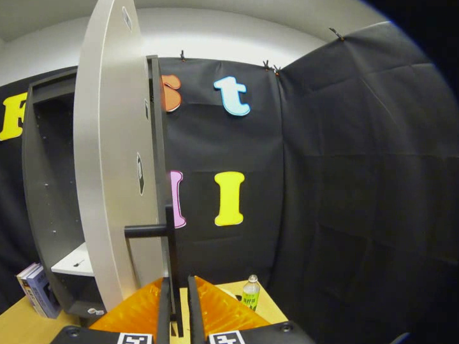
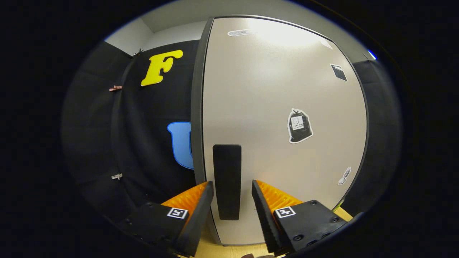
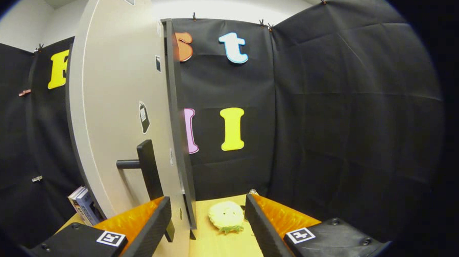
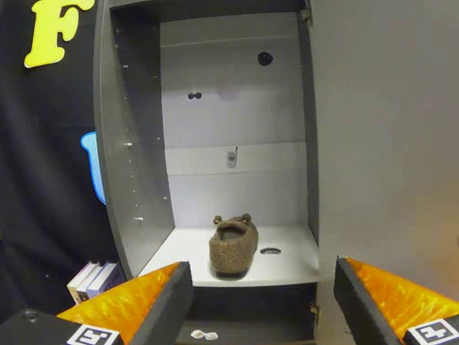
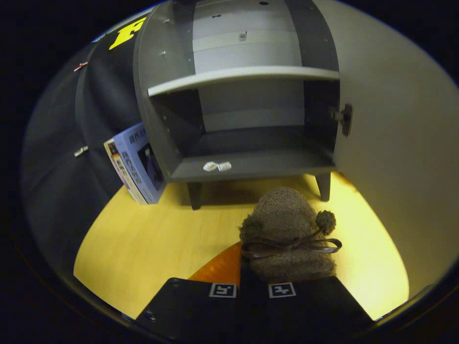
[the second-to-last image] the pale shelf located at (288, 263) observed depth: 53.4 centimeters
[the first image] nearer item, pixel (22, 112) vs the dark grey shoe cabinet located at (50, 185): the dark grey shoe cabinet located at (50, 185)
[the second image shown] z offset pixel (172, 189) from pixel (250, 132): 40.4 centimeters
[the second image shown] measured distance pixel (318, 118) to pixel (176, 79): 71.5 centimeters
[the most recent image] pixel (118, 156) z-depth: 34.9 centimeters
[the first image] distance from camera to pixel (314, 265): 87.0 centimeters
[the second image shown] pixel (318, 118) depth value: 14.5 centimeters
